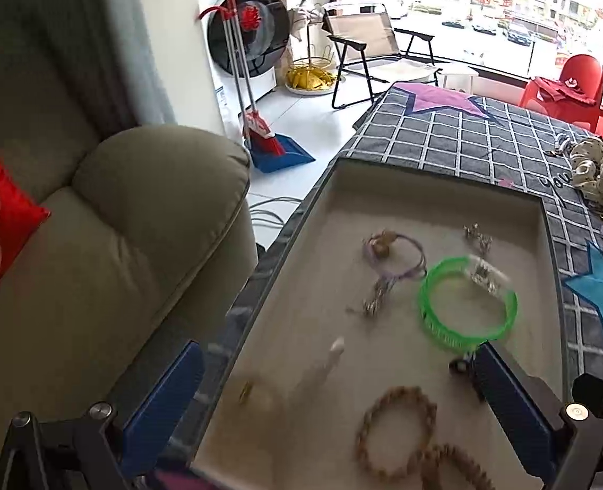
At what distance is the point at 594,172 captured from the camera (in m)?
0.28

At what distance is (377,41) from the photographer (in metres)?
1.44

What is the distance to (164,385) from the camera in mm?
85

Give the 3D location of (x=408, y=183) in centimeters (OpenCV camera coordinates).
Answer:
(10.2, -5.9, 29.8)

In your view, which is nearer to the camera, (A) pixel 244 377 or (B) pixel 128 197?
(A) pixel 244 377

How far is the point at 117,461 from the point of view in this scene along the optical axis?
0.180 ft

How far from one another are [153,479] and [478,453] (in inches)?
8.52

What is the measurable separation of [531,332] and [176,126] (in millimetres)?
652

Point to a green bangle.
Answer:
(467, 304)

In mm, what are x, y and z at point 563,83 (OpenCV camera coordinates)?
(1421, -918, 1218)

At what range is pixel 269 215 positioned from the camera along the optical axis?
1163 millimetres

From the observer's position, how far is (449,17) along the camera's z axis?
1.54 metres

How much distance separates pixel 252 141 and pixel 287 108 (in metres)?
0.59

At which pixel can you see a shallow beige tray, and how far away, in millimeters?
[543, 256], 227 millimeters

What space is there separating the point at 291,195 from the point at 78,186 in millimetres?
767

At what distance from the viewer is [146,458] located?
6.7cm

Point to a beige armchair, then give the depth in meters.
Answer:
[86, 256], 0.431 meters

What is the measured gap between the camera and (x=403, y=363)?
0.20 m

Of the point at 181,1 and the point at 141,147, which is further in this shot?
the point at 181,1

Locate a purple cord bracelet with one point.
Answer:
(397, 259)

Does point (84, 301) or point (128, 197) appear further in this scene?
point (128, 197)
